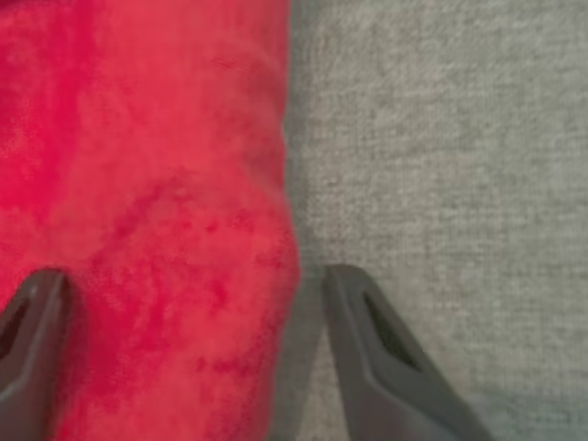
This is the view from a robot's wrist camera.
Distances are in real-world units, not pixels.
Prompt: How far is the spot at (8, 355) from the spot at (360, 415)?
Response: approx. 1.9 in

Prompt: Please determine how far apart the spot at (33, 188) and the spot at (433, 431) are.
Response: approx. 3.1 in

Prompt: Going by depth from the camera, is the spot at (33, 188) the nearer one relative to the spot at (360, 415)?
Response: no

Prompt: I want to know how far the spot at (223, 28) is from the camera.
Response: approx. 3.9 in

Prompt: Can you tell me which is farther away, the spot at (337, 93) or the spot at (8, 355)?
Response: the spot at (337, 93)

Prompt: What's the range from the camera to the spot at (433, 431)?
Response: approx. 3.1 in

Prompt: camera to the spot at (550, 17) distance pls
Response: approx. 4.1 in

